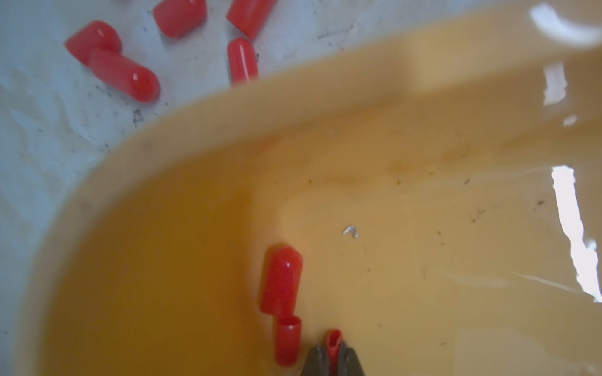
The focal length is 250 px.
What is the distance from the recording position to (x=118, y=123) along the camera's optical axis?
0.11 m

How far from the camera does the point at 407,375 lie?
8.2cm

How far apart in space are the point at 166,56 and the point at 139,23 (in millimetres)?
15

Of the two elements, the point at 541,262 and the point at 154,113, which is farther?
the point at 154,113

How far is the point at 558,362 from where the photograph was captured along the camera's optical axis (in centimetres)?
7.0

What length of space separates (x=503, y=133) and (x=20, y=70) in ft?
0.60

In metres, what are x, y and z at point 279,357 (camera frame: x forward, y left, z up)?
(0.092, 0.008, -0.060)

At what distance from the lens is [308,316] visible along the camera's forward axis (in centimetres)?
9.0

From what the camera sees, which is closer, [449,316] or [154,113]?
[449,316]

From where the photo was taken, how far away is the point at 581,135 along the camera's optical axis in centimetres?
6.8

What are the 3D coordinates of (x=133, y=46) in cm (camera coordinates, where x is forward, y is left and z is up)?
(10.4, 6.2, 4.9)

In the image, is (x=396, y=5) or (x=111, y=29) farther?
(x=111, y=29)

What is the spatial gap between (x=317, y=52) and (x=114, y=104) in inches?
3.22

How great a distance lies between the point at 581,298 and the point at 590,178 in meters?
0.04

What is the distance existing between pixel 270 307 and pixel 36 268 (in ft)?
0.36

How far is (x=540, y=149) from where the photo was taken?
7.1 cm

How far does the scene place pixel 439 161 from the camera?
78 millimetres

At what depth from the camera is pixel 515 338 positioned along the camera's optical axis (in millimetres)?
73

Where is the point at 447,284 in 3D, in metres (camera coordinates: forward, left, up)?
(0.078, -0.049, -0.030)

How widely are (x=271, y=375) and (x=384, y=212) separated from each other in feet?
0.24

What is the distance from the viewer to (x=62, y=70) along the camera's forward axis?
0.11m
